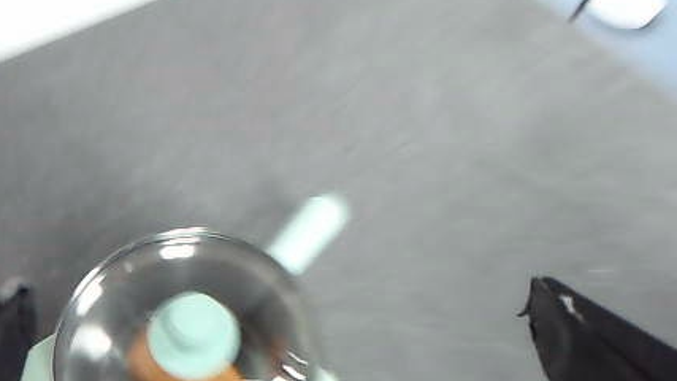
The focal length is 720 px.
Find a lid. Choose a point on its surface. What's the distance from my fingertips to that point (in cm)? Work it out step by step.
Where the fingertips would meet: pixel (288, 303), depth ~ 12.3 cm
Lid: pixel (184, 353), depth ~ 39.4 cm
Forward = object depth - fingertip depth = 39.4 - 12.3 = 27.1 cm
Right of the fingertips ~ -5.5 cm
Down from the fingertips ~ 9.2 cm
Straight-line distance = sqrt(forward**2 + right**2 + down**2) = sqrt(27.1**2 + (-5.5)**2 + 9.2**2) = 29.1 cm
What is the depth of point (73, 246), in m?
0.611
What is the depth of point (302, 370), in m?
0.421
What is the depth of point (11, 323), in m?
0.114
